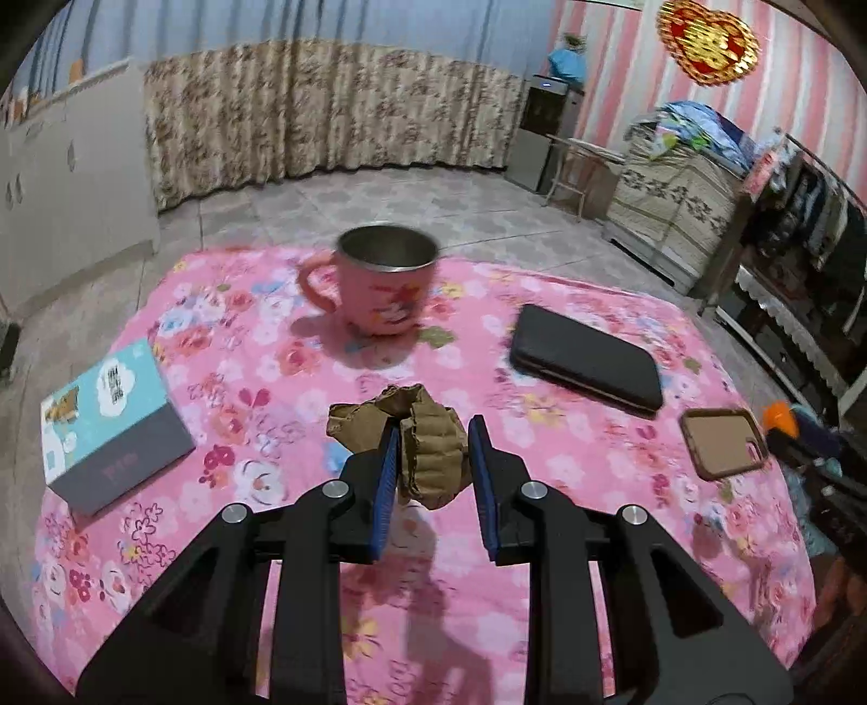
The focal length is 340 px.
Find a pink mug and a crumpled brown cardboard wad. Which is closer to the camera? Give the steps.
Pink mug: pixel (380, 282), depth ≈ 21.5 cm
Crumpled brown cardboard wad: pixel (404, 434), depth ≈ 10.5 cm
Compare the depths: 10.5 < 21.5
Answer: crumpled brown cardboard wad
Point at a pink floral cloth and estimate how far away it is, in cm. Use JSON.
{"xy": [488, 624], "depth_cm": 12.3}
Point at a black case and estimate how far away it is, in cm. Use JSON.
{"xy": [588, 355], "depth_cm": 26.9}
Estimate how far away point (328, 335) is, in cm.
25.4
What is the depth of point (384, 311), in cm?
23.1
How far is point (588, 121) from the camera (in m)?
2.078
